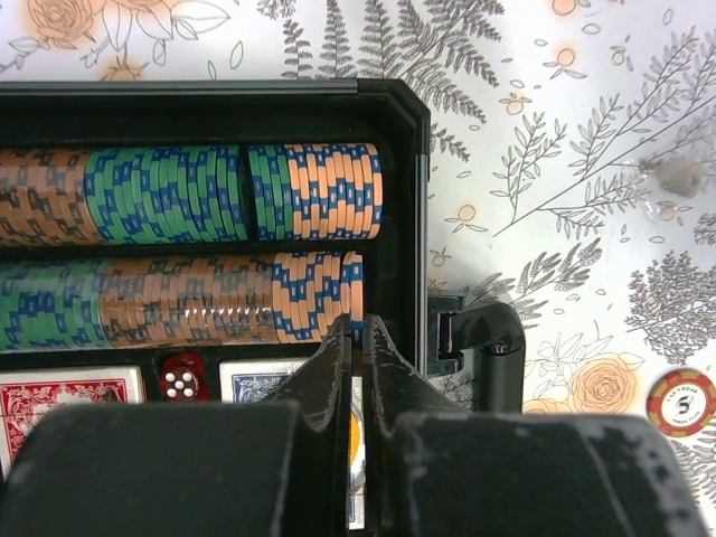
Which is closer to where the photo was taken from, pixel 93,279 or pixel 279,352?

pixel 93,279

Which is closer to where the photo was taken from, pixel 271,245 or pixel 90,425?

pixel 90,425

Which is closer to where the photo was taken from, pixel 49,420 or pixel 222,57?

pixel 49,420

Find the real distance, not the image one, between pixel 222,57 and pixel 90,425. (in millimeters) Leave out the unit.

205

